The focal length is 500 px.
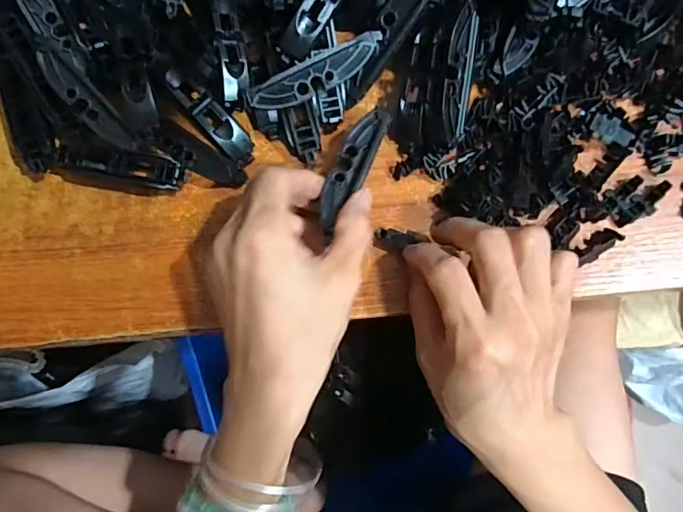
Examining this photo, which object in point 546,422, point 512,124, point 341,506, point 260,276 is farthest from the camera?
point 341,506

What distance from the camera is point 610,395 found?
1.473 feet

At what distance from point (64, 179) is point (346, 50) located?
0.19m

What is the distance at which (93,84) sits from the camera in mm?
284

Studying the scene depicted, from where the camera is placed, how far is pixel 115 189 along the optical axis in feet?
0.99

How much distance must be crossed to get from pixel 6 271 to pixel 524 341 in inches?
11.68

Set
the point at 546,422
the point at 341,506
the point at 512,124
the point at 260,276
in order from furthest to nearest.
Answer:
the point at 341,506
the point at 512,124
the point at 546,422
the point at 260,276

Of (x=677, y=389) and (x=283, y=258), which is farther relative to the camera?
(x=677, y=389)

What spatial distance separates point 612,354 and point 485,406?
303 mm

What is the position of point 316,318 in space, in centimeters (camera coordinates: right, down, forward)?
(-1.2, 2.8, 22.4)

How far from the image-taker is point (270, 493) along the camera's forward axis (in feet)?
0.80

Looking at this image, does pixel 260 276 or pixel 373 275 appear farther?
pixel 373 275

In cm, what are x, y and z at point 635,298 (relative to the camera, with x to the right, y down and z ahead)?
(38.6, 5.6, 67.7)

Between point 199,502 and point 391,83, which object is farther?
point 391,83

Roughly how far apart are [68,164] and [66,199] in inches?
0.89

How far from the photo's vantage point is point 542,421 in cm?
25.4

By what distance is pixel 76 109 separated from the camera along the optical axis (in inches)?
11.21

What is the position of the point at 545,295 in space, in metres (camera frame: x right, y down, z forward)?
(0.094, 0.018, 0.236)

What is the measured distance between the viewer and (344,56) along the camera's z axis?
0.27m

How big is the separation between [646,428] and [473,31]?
0.81 meters

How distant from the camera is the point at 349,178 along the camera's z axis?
269mm

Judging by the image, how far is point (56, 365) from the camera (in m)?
0.76

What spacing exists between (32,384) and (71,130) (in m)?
0.57
